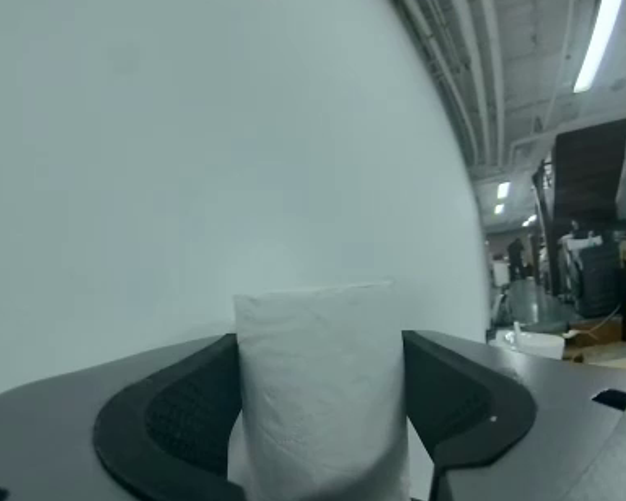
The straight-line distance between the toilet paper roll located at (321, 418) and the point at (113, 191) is 10.9 centimeters.
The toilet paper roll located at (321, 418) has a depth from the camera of 8.0 centimeters.
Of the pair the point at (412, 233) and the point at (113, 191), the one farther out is the point at (412, 233).
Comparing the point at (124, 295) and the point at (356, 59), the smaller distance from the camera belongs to the point at (124, 295).
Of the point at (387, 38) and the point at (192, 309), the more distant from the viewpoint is the point at (387, 38).
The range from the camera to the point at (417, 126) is 52.6 centimeters.
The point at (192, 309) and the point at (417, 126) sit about 62.1 centimeters from each other.
